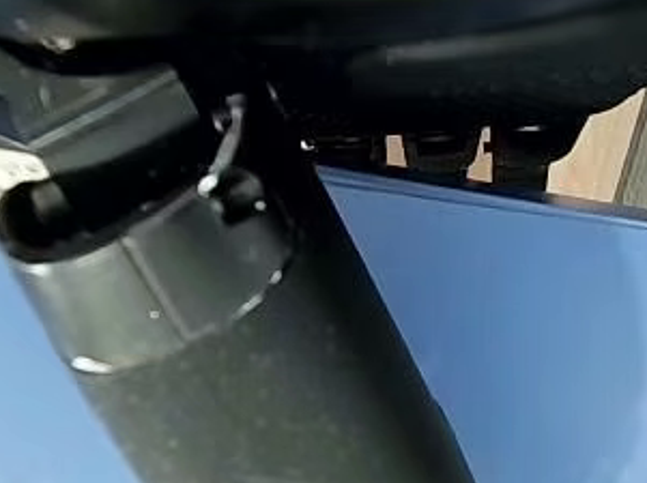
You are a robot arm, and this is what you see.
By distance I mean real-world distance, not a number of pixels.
<question>What's the as-the-crow-flies distance from the point at 50,194 to the point at 574,78? No need to be exact. Don't use digits.</question>
<answer>Six centimetres.</answer>
<question>How far away from the viewer does the point at 544,86 sit? No need to be exact. Don't use digits.</question>
<answer>Seven centimetres.</answer>
<question>I need to know which of the point at 61,436 and the point at 50,194 is farther from the camera.</question>
<answer>The point at 61,436.</answer>
